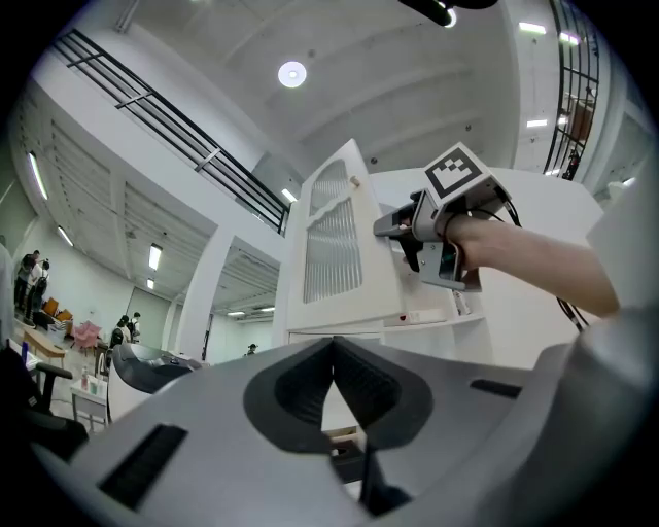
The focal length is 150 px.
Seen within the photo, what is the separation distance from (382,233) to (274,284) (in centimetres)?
338.6

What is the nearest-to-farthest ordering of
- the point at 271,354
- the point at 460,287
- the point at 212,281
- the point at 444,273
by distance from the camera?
the point at 271,354
the point at 460,287
the point at 444,273
the point at 212,281

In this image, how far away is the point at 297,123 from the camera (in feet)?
10.191

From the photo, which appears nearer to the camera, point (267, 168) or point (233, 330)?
point (267, 168)

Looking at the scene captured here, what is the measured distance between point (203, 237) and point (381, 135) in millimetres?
4694

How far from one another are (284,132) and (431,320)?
4671 millimetres

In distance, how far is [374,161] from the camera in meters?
3.955

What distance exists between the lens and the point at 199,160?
150.4 centimetres

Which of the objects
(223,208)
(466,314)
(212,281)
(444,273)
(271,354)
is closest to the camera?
(271,354)

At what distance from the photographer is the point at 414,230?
17.0cm

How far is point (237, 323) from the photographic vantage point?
5.374 metres

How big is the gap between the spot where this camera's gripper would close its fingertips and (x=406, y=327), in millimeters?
453

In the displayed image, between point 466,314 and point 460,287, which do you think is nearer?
point 460,287

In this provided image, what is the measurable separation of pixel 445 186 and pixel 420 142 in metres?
5.193

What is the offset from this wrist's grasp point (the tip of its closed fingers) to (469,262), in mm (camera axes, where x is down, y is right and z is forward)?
(-55, 154, 37)

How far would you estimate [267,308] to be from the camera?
4549mm

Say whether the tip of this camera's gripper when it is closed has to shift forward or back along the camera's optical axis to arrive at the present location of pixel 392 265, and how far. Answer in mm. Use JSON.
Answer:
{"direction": "forward", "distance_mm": 120}

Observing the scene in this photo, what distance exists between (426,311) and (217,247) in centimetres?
184.8

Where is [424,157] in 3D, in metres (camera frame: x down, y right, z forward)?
(-3.141, 2.788, 3.663)

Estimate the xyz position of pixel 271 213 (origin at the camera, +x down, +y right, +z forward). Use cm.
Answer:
(-86.7, -101.1, 250.8)

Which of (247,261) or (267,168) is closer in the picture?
(247,261)

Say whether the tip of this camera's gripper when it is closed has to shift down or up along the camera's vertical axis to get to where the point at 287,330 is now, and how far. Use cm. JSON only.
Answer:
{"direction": "down", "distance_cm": 11.9}

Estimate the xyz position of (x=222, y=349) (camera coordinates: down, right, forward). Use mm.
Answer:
(3150, -3944, 4636)

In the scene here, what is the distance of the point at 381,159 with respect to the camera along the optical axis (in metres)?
3.883

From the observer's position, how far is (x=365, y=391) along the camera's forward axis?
7.2cm

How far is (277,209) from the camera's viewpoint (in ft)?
8.750

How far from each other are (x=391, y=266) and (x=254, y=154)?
379.7 cm
